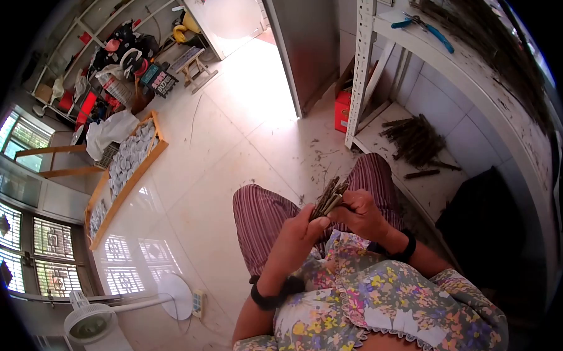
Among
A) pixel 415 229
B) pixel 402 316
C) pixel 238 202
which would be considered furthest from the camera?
pixel 415 229

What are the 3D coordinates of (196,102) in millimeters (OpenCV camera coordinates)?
(-772, -681, 1549)

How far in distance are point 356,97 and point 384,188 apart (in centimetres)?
39.0

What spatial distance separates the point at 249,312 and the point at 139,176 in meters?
1.775

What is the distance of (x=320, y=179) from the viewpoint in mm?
1083

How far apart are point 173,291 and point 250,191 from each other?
1.075 meters

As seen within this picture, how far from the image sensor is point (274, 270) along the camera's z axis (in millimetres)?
255

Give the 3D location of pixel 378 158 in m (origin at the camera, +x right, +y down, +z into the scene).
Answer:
(0.319, -0.060, 0.574)

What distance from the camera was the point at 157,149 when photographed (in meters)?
1.437

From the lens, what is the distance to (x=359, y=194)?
265 millimetres

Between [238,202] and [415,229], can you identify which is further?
[415,229]

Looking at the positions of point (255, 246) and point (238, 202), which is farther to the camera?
point (238, 202)

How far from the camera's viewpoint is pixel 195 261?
41.18 inches

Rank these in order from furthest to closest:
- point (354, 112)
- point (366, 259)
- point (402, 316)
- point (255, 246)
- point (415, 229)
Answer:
point (415, 229) → point (354, 112) → point (255, 246) → point (366, 259) → point (402, 316)

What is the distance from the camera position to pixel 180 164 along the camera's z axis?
1348mm

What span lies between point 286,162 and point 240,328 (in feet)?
3.167

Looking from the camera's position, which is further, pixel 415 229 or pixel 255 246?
pixel 415 229

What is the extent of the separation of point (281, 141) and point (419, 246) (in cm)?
102.7

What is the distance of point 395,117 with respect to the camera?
93.1 cm

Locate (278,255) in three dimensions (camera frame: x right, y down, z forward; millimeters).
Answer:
(-4, 115, 258)

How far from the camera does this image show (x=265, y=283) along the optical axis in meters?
0.261

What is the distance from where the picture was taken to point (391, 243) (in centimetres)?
26.7

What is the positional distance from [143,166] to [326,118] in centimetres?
159.3
